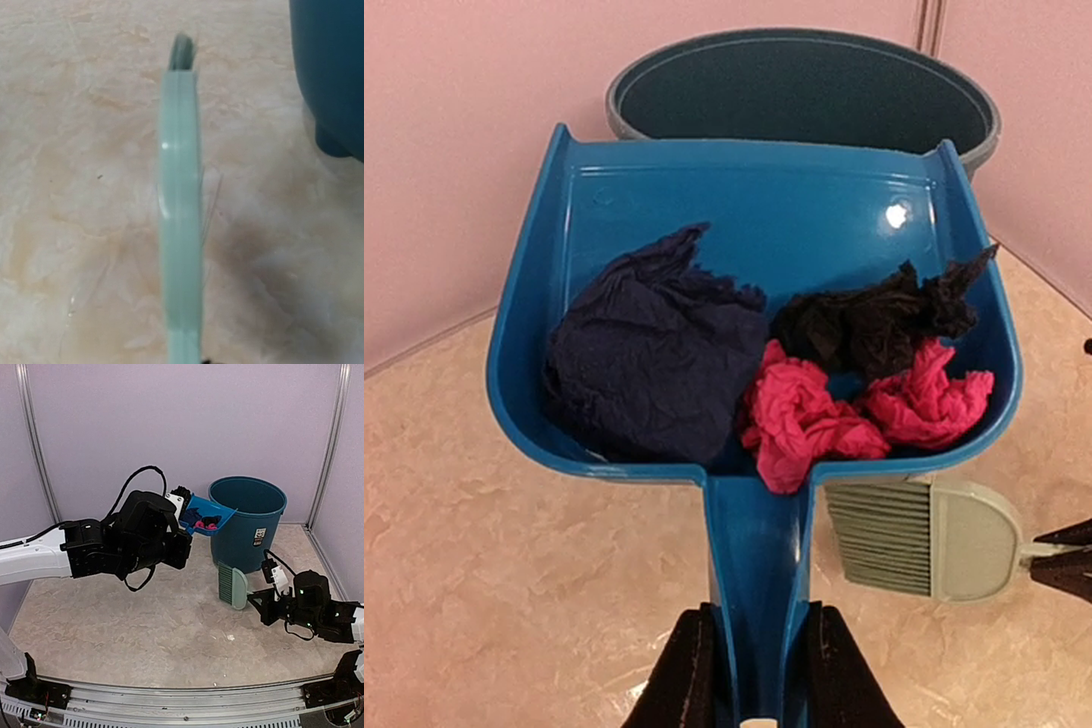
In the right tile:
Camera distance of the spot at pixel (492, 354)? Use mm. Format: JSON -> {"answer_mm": 105}
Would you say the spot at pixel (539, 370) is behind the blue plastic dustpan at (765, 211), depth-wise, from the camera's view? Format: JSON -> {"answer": false}
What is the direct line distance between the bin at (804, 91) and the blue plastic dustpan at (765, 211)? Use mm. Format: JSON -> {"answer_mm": 322}
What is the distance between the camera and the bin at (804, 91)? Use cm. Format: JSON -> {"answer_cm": 40.7}
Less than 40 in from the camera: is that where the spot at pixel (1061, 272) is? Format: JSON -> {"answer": true}
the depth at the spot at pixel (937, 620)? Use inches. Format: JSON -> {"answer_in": 13.6}
